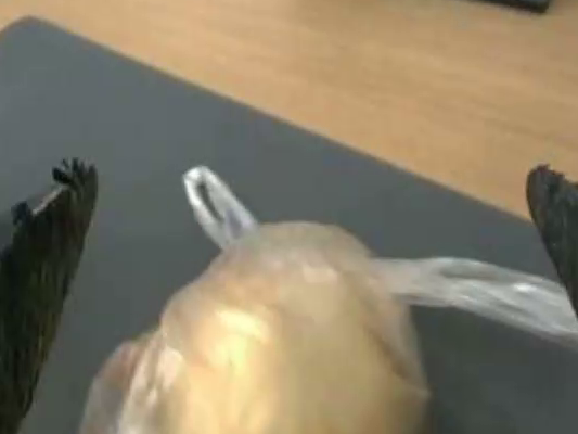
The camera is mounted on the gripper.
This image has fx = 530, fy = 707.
Prompt: Depth estimate for the point at (449, 166), please.
Response: About 0.268 meters from the camera.

Prompt: For this image, determine the depth of the point at (15, 364).
Response: The camera is 0.089 meters from the point at (15, 364).

Prompt: Give the range difference of the point at (447, 13) relative to the point at (218, 147).
Response: By about 0.055 meters.

Prompt: How far away does the point at (513, 119) sit from the point where this was shot?
Response: Close to 0.282 meters.

Prompt: How far is the point at (218, 147) from the point at (15, 364)?
Response: It's about 0.218 meters.

